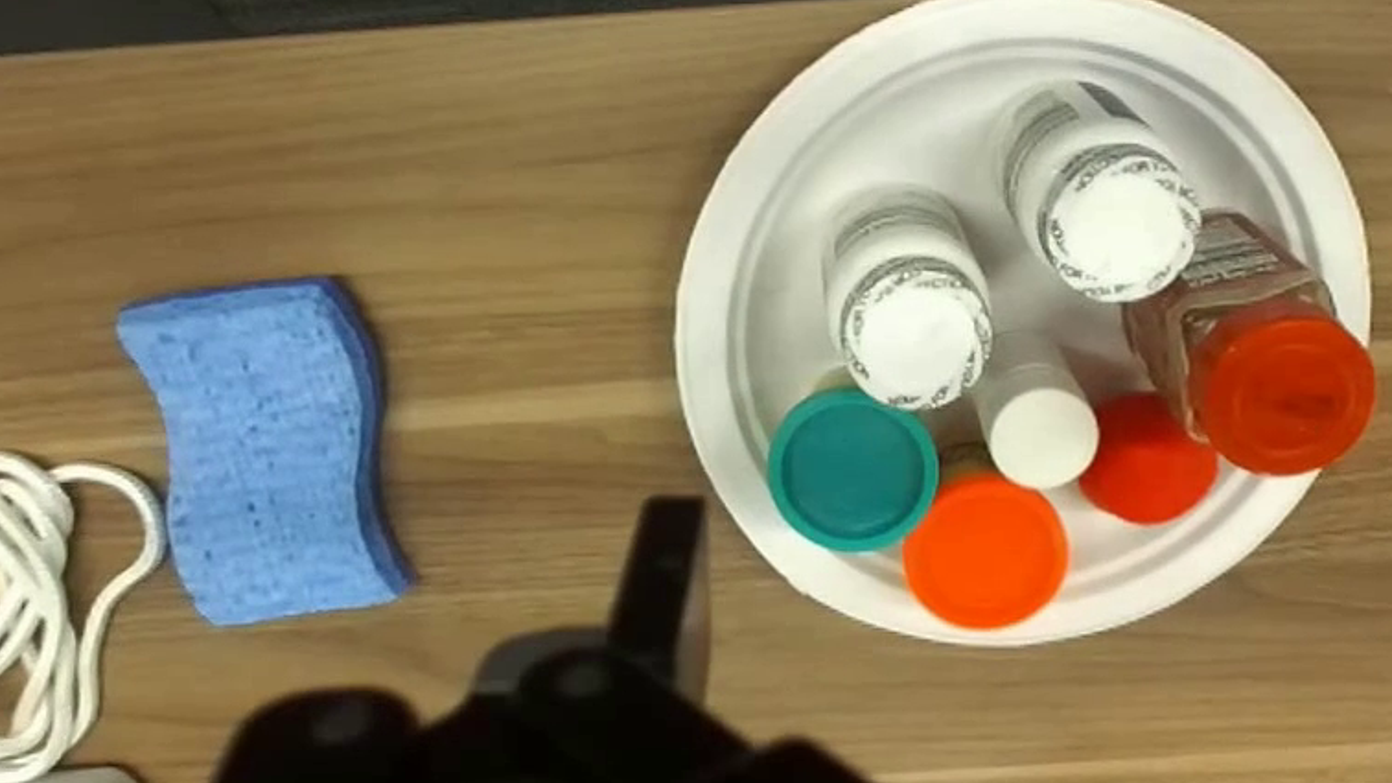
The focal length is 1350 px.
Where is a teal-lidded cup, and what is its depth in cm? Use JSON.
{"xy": [851, 472], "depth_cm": 40.4}
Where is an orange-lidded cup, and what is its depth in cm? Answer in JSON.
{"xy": [986, 551], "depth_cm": 41.2}
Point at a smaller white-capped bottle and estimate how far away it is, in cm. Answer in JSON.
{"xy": [1041, 426], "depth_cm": 39.6}
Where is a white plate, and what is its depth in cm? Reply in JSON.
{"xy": [814, 113], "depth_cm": 39.7}
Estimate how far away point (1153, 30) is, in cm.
39.4
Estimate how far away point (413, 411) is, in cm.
45.1
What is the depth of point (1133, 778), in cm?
50.9
